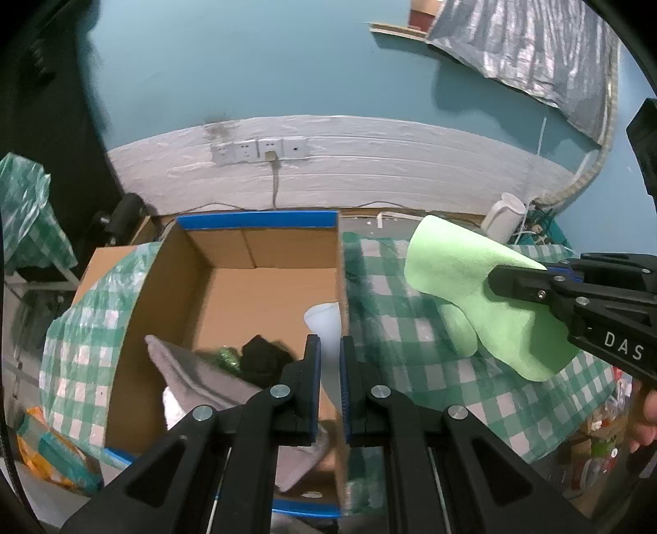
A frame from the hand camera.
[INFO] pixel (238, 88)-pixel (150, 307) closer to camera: pixel (150, 307)
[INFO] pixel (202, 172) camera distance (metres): 0.803
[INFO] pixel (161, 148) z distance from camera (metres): 0.689
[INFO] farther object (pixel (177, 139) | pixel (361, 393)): pixel (177, 139)
